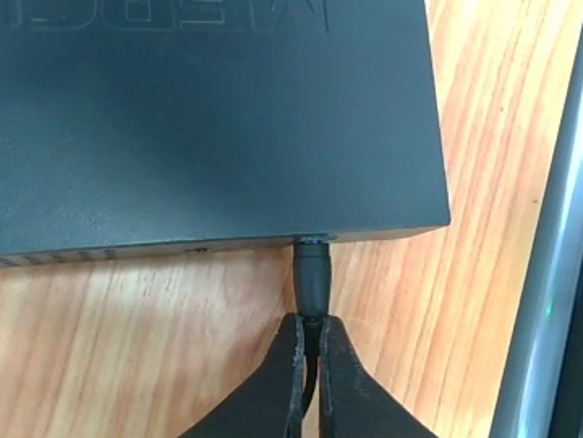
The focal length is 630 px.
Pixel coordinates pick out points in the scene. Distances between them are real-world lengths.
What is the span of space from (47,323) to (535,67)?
0.15 metres

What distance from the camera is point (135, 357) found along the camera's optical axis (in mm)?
142

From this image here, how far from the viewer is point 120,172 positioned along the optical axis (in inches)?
4.89

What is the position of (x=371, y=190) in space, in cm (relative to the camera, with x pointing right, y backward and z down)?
(1.8, -13.8, -0.6)

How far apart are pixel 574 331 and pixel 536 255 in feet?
0.07

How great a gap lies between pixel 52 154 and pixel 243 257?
0.165 feet

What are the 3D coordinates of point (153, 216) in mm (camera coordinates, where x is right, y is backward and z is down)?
(-27, -124, 0)

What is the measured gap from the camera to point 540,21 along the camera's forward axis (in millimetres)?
184

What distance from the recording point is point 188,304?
147mm

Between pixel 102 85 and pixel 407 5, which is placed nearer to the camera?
pixel 102 85

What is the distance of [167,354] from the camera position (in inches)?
5.68

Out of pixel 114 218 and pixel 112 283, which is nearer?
pixel 114 218

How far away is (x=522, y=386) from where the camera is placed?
163 millimetres

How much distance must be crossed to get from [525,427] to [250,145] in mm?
103

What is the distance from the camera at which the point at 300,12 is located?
0.14m

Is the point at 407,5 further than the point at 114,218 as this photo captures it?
Yes

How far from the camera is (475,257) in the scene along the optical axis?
16.7 centimetres

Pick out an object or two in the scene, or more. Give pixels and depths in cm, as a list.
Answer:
- plug (310, 278): 14.1 cm
- rail (553, 268): 17.1 cm
- switch (97, 73): 12.6 cm
